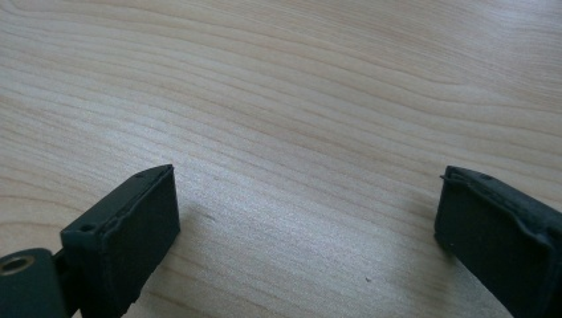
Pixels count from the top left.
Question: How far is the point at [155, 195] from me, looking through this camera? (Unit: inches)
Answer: I'd say 2.9 inches.

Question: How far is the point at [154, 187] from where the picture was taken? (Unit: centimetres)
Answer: 7.4 centimetres, roughly.

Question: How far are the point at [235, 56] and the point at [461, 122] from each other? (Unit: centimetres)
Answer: I get 10.6 centimetres.

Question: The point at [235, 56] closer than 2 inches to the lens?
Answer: Nope

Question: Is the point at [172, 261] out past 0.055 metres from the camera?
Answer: Yep

